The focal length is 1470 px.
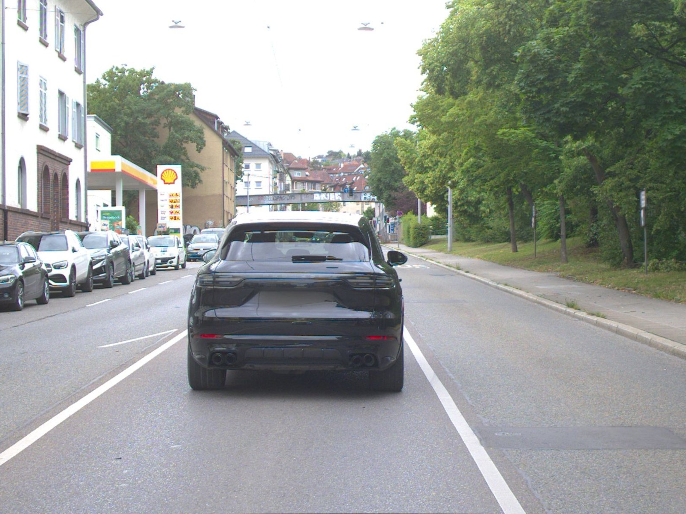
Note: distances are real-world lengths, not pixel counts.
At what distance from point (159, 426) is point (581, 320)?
14244 millimetres

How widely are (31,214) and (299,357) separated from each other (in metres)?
37.6

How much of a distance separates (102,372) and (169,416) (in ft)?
12.5

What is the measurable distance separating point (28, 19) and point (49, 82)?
11.7 feet

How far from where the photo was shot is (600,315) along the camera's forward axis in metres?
24.1

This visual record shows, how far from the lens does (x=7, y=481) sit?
8.78 m

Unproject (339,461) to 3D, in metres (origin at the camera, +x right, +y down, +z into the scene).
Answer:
(-0.02, 1.34, 9.66)

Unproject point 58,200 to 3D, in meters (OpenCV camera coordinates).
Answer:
(-10.42, -2.05, 53.84)

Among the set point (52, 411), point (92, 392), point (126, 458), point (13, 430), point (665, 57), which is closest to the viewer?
point (126, 458)

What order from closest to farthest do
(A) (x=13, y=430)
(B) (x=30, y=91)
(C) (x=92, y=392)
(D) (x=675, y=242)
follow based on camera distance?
(A) (x=13, y=430) → (C) (x=92, y=392) → (D) (x=675, y=242) → (B) (x=30, y=91)

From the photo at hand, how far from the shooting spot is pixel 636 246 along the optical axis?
39768 mm

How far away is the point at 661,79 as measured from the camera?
26.9 m

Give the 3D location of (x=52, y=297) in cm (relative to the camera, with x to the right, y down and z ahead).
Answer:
(-637, 89, 3228)

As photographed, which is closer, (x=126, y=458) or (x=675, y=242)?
(x=126, y=458)

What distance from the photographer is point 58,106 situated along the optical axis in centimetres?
5385

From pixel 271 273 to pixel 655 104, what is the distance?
16531 millimetres

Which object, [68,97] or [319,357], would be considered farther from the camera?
[68,97]

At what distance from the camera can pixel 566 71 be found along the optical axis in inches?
1143

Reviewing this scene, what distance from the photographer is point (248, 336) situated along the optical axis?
12356 mm

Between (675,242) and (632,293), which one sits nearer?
(632,293)

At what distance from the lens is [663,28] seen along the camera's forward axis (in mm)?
30441

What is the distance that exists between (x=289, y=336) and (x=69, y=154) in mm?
43948

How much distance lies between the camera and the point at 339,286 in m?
12.4
